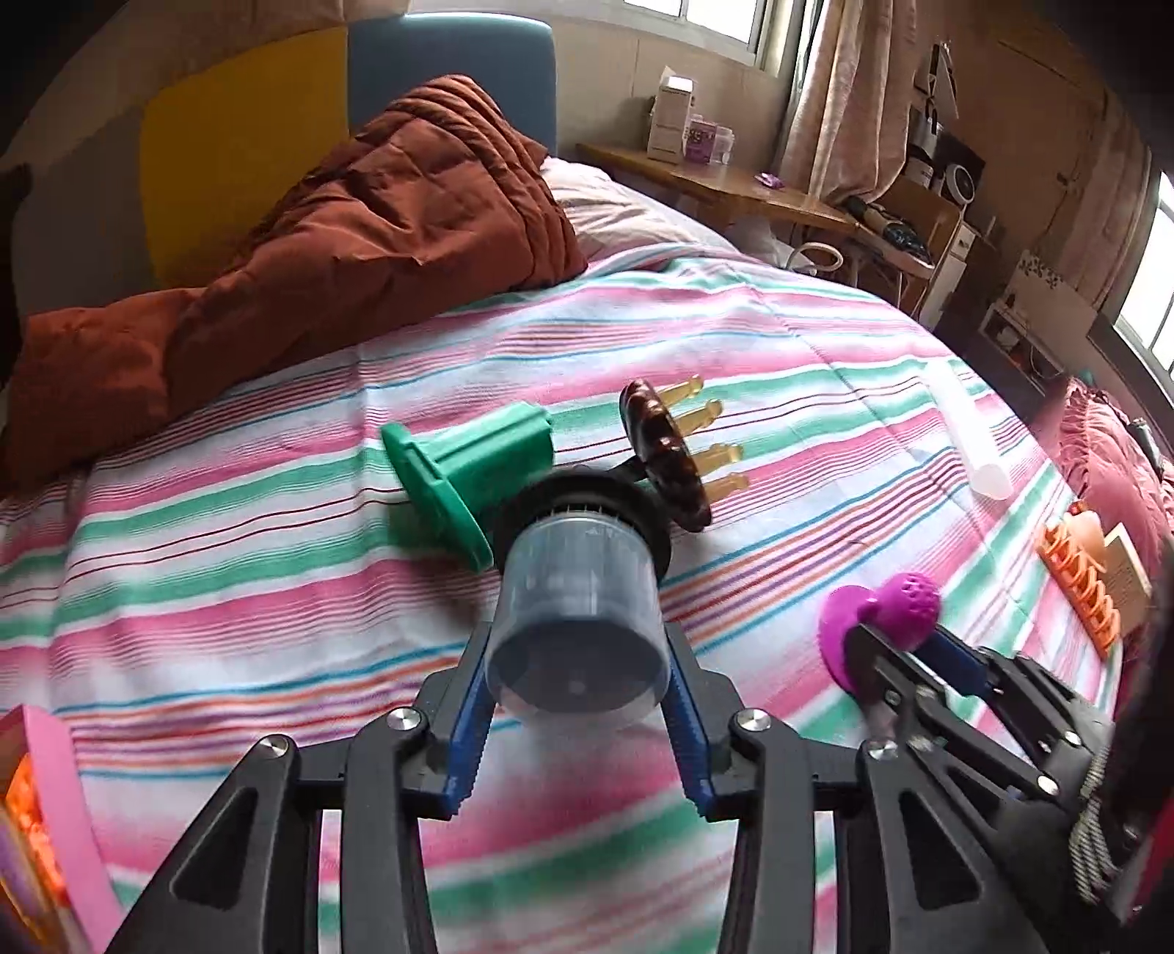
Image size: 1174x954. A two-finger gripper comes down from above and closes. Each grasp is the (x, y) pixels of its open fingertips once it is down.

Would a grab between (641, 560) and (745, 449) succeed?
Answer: Yes

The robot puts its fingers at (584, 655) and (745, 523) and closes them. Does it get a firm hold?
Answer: No

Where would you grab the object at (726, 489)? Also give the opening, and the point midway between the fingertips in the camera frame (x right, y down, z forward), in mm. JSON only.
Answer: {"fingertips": [[591, 506], [726, 426]], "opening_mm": 83, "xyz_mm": [37, -21, 178]}

